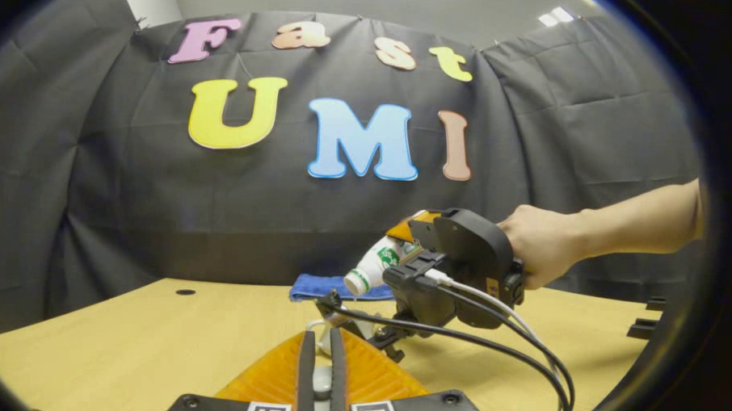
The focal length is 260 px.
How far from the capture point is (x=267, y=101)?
76.8 centimetres

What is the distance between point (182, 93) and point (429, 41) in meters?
1.187

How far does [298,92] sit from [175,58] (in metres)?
0.582

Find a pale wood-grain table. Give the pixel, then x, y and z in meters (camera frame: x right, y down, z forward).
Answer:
[139, 343], at (-0.344, 0.249, 0.227)

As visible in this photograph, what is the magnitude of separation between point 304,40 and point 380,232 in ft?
3.035

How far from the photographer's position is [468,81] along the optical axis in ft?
3.544

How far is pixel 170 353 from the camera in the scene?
0.768 ft

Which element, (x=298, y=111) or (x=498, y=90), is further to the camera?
(x=498, y=90)

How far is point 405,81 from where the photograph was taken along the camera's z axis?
3.123ft

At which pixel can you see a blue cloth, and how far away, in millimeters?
[317,287], 665 millimeters

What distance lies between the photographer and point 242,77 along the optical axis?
2.470 feet

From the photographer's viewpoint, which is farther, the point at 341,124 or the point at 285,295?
the point at 341,124

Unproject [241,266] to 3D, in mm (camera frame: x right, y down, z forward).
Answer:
(-383, 214, 711)

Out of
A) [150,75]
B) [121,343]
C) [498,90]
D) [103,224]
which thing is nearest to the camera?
[121,343]

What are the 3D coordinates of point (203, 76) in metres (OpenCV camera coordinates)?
(-0.567, -0.569, 0.704)

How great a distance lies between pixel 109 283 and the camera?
502mm

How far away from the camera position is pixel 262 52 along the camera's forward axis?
789 mm

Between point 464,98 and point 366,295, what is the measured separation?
1028 millimetres

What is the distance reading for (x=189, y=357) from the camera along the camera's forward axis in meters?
0.241
